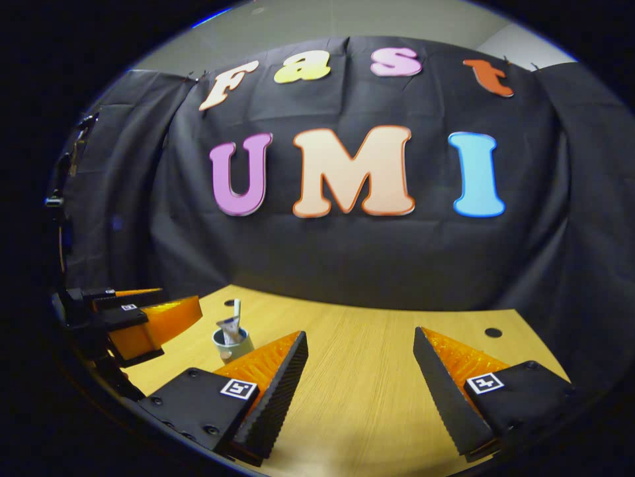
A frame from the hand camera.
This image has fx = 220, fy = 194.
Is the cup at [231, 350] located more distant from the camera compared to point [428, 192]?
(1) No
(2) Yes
(1)
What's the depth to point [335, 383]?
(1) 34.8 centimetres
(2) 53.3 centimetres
(1)
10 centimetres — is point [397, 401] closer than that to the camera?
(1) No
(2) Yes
(1)
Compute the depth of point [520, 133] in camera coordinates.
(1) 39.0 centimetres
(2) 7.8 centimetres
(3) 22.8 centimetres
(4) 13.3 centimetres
(1)
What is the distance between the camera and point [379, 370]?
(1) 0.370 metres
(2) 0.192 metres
(1)
